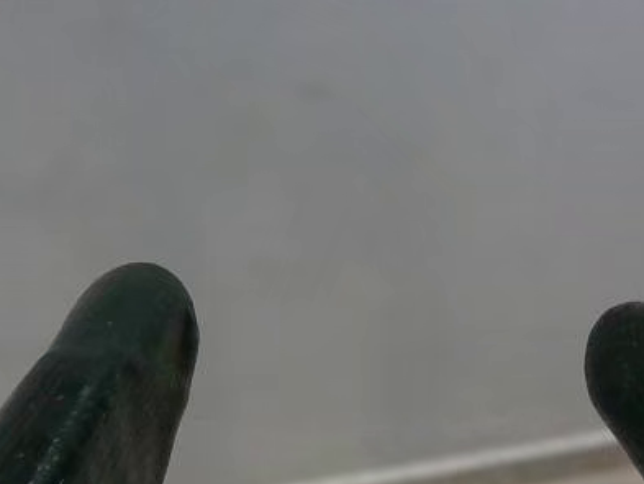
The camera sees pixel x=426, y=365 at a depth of 0.885 m.
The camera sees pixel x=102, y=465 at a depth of 0.066 m.
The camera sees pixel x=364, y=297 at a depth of 0.824 m.
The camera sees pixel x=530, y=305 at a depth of 0.861 m.
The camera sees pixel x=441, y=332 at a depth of 0.862 m.
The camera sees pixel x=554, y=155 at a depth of 0.780 m.
